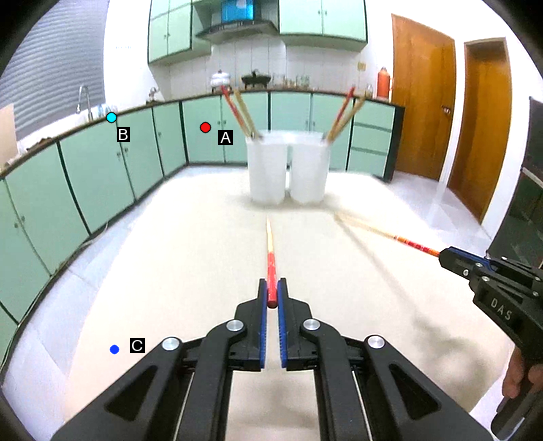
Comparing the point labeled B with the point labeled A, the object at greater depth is the point labeled A.
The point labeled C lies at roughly 15.1 centimeters from the camera.
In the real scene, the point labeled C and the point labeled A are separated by 214.6 centimeters, point to point.
